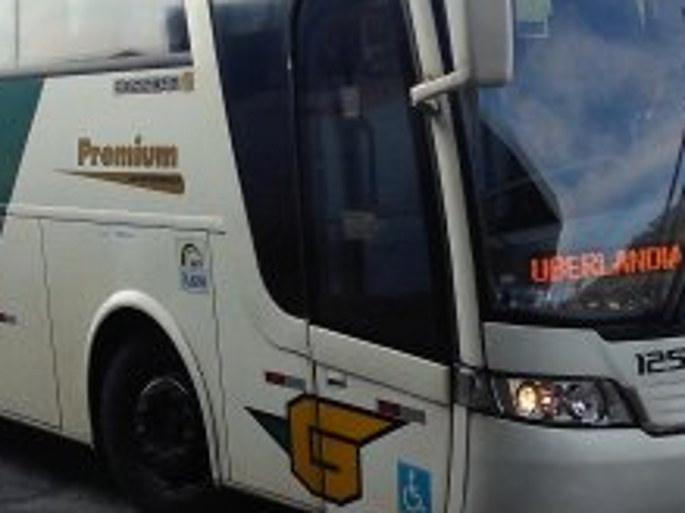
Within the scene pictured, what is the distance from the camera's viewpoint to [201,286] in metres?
6.33

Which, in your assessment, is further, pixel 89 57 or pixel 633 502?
pixel 89 57

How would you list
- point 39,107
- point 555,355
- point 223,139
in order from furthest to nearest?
1. point 39,107
2. point 223,139
3. point 555,355

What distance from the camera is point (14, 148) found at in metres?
7.69

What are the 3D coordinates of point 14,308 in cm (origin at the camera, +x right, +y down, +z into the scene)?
(-169, 26, 784)

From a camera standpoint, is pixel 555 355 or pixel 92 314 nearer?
pixel 555 355

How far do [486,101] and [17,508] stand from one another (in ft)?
12.0

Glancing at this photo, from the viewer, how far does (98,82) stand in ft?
22.7

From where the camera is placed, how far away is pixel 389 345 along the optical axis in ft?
17.4

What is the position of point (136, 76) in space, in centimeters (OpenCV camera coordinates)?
(-91, -79, 665)

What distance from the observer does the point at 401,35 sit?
514cm

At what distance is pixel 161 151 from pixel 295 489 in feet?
5.26

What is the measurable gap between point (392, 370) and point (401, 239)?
475 mm

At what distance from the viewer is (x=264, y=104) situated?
585 centimetres

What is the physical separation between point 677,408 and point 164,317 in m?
2.41

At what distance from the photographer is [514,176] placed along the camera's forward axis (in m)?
4.98

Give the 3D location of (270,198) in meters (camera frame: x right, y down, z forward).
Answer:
(-0.28, -0.22, 5.84)

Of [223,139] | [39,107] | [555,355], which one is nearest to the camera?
[555,355]

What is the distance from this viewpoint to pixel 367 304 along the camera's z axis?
541 cm

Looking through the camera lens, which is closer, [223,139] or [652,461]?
[652,461]

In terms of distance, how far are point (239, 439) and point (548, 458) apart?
1.70m

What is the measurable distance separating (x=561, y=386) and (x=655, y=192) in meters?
0.75

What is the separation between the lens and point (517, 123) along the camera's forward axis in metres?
4.99
